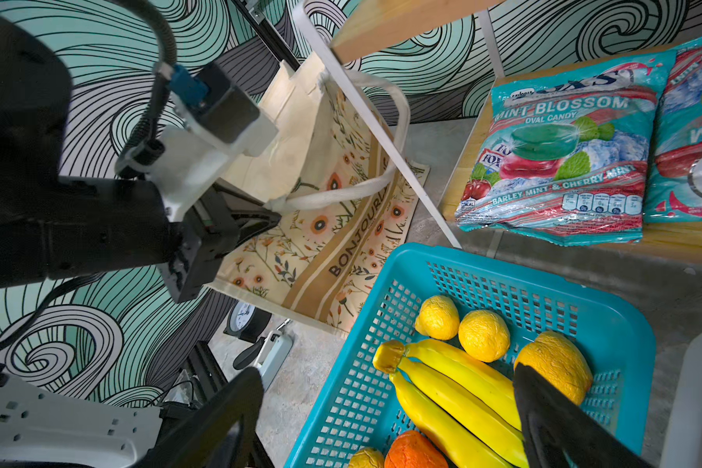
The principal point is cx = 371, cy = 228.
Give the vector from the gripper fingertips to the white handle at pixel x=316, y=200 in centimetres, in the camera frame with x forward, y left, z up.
(18.3, 7.1, 8.0)

